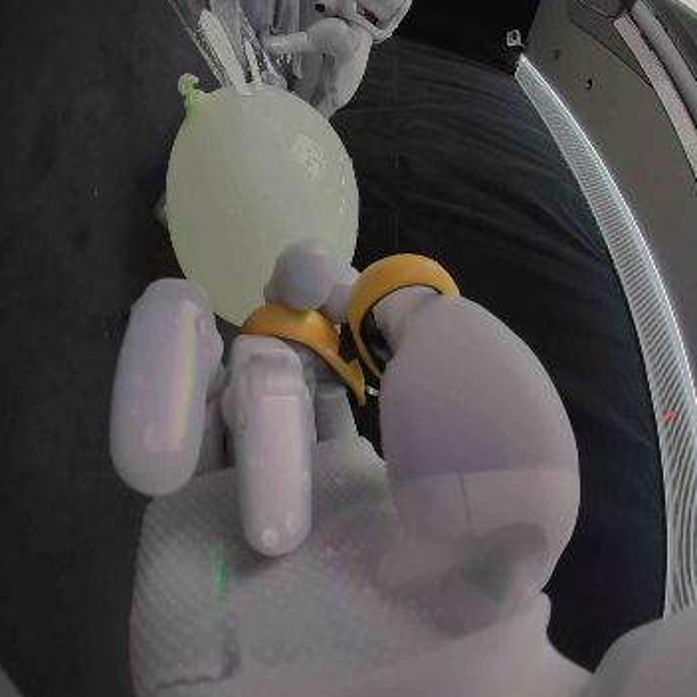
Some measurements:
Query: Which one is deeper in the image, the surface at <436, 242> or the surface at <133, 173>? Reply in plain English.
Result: The more distant is the surface at <436, 242>.
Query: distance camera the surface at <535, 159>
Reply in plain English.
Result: 1269 millimetres or so.
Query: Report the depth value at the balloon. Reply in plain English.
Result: Around 146 millimetres.
